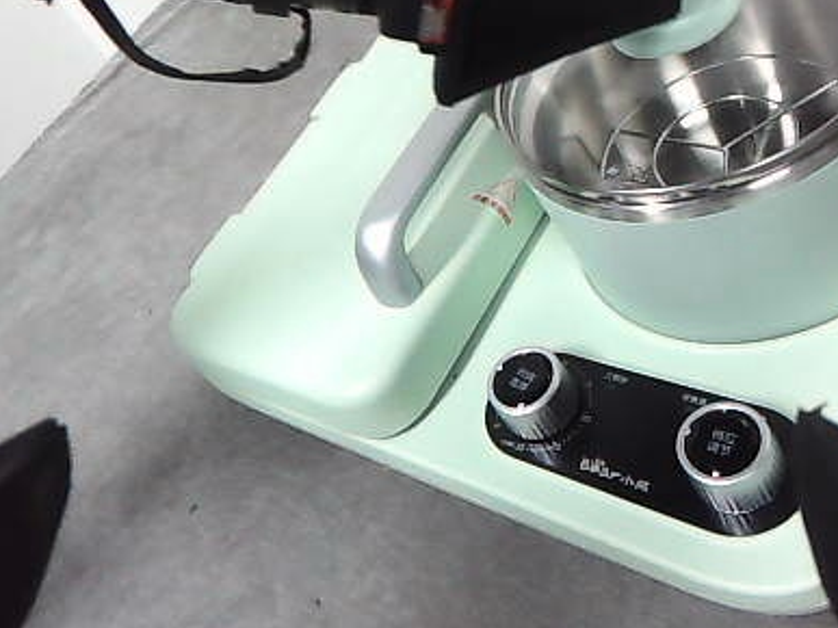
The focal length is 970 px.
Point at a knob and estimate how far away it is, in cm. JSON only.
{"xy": [533, 390], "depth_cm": 38.9}
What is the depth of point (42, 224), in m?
0.835
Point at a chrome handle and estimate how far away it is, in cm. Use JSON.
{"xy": [380, 243], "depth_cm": 42.0}
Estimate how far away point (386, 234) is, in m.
0.420
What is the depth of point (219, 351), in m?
0.478
